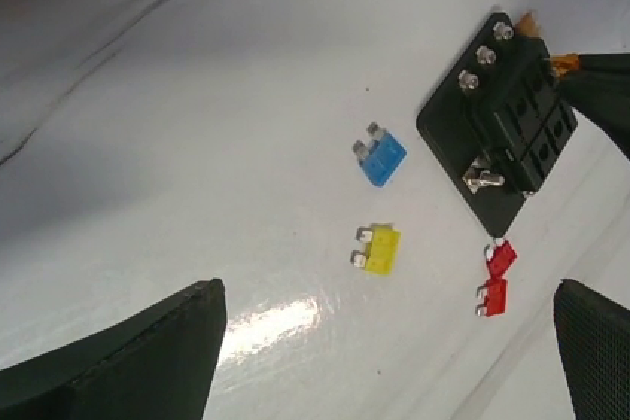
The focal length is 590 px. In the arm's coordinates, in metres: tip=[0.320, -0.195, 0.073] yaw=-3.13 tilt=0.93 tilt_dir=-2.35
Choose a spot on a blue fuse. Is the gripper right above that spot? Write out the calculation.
Blue fuse: pixel (380, 158)
Going straight down, the gripper lands at: (237, 232)
Gap right in the picture ≈ 0.062 m
Gap up in the picture ≈ 0.018 m
Picture right, in the arm's axes = (cos(yaw), sin(yaw)) = (cos(-3.13), sin(-3.13)) = (-1.000, -0.012)
Picture up, in the arm's axes = (-sin(yaw), cos(yaw)) = (0.012, -1.000)
Move = gap right × picture right + gap up × picture up = 0.062 × (-1.000, -0.012) + 0.018 × (0.012, -1.000) = (-0.062, -0.019) m
Target = tip + move = (0.320, -0.195) + (-0.062, -0.019) = (0.258, -0.214) m
Distance to move = √((-0.062)² + (-0.019)²) = 0.065 m
Lined up (within 0.02 m)? 0.065 ≥ 0.02, so no
